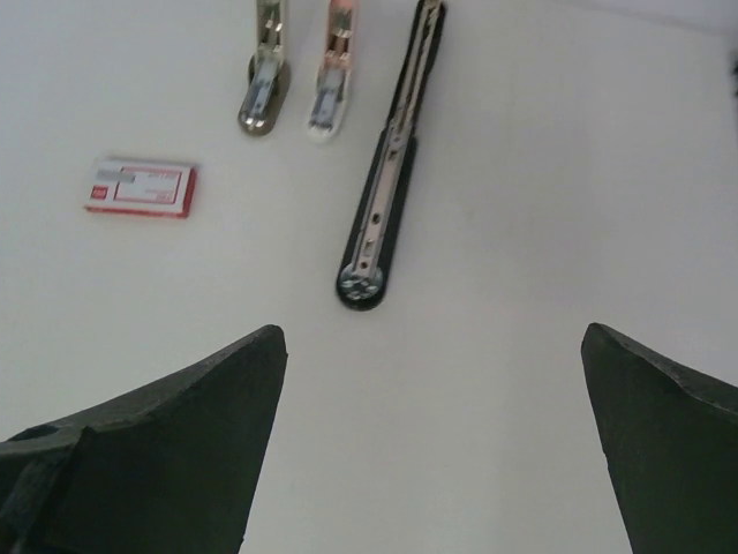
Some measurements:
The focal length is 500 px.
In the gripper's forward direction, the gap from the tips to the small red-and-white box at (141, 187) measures 201 millimetres.
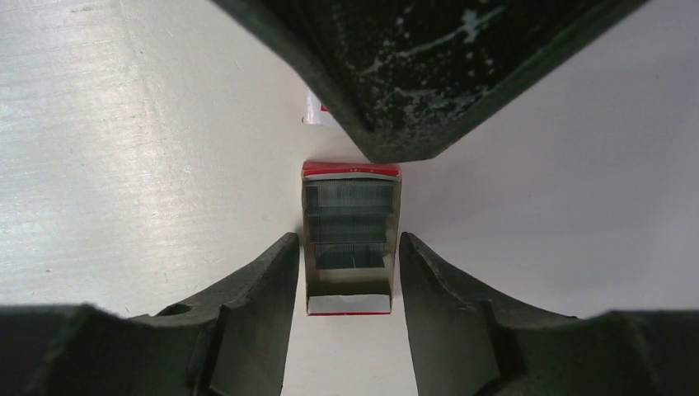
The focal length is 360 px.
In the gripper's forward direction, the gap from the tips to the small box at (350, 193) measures 7 millimetres.
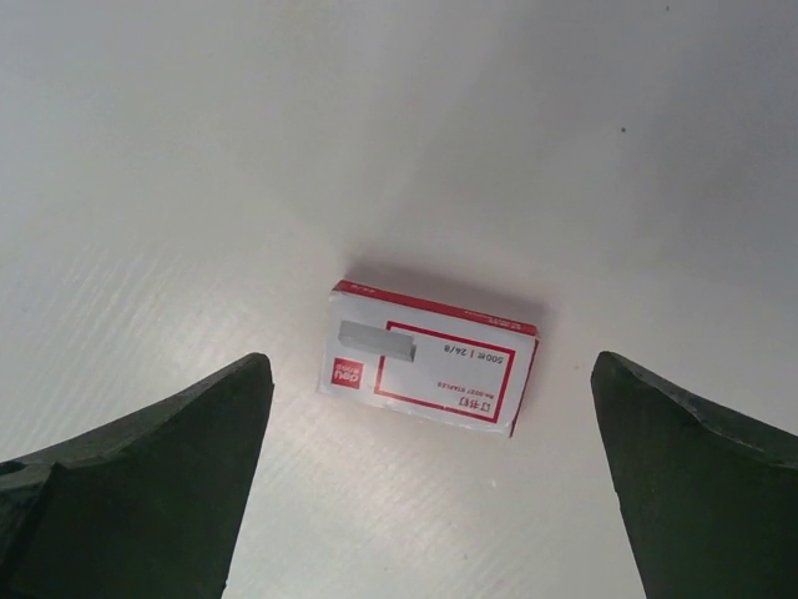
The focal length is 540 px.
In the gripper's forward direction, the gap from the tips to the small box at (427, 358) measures 17 millimetres.
